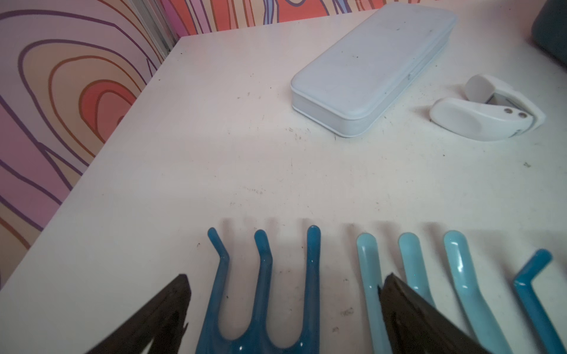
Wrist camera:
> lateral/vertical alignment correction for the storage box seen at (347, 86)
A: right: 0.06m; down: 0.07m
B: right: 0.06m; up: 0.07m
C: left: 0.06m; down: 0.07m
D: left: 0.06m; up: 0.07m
B
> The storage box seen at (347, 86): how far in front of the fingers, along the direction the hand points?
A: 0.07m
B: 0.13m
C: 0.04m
B
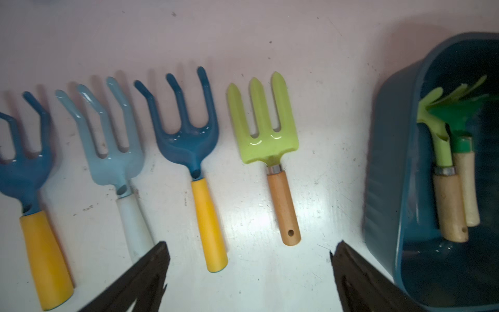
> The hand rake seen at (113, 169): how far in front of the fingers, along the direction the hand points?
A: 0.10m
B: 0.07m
A
